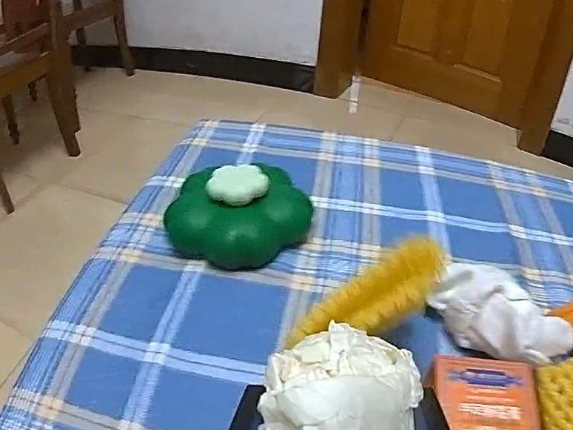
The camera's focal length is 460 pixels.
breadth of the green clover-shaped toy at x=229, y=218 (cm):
9
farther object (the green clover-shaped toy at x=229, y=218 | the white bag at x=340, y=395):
green clover-shaped toy
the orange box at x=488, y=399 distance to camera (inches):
7
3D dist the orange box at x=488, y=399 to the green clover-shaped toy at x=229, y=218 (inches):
7
